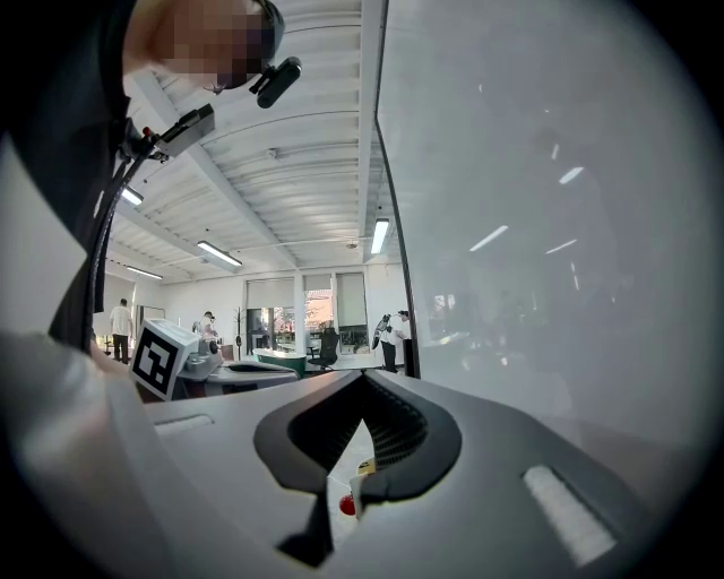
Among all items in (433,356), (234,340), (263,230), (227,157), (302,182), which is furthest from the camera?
(234,340)

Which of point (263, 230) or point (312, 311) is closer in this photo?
point (263, 230)

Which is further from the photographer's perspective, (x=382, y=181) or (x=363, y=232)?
(x=363, y=232)

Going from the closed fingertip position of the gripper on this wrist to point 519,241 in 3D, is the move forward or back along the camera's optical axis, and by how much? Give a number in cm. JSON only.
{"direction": "back", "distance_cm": 2.5}

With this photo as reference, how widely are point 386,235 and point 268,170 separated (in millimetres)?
2071

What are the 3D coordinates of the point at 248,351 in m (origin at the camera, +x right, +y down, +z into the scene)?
(-2.697, 1.505, 3.414)

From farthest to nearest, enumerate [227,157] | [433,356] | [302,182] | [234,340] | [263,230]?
[234,340] → [263,230] → [302,182] → [227,157] → [433,356]

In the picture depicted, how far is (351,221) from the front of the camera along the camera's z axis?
251.0 cm

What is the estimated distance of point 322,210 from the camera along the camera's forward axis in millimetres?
2238

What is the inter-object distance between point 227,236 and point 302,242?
1.35 meters

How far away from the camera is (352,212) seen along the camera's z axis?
2.31 metres

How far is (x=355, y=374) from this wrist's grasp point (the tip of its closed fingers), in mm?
13

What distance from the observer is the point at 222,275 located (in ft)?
11.48

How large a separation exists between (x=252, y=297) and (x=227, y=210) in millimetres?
2340

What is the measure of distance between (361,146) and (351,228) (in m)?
1.51

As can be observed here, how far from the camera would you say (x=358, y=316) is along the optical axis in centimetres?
368.2

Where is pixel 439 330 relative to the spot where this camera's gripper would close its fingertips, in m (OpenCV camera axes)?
(0.095, -0.002, 0.080)

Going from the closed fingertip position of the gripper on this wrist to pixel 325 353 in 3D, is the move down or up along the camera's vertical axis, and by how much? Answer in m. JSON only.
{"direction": "down", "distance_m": 1.315}

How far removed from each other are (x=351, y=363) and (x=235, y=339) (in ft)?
8.87

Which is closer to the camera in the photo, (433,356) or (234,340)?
(433,356)

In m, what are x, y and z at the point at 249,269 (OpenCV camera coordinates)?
(-2.641, -0.397, 3.513)

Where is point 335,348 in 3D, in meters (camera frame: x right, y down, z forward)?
(-0.582, 1.279, 3.373)

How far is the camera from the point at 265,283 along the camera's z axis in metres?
3.71

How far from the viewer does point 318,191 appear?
1878 mm

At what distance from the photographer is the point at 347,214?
2361 millimetres

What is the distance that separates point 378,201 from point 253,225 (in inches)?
70.15

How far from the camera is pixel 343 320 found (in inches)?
143.56
